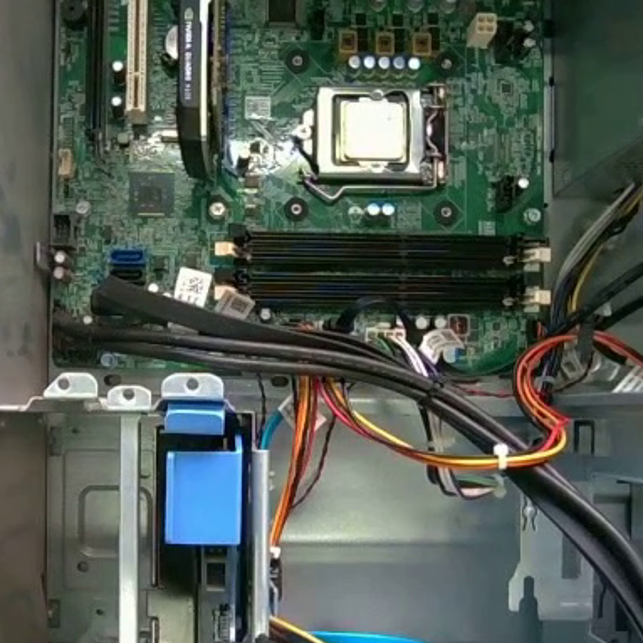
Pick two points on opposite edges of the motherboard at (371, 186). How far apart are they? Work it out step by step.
True size ~ 24.7 cm
Edge pixels: (52, 186), (543, 186)
Size in pixels = 543 - 52 = 491 px
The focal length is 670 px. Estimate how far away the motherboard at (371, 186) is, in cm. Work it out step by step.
Distance = focal length * true size / size in pixels = 670 * 24.7 / 491 = 33.7 cm
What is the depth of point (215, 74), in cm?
26.2
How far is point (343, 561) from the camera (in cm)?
34.5
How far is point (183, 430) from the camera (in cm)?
18.5
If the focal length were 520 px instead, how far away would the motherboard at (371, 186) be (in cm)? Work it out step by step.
Distance = focal length * true size / size in pixels = 520 * 24.7 / 491 = 26.2 cm
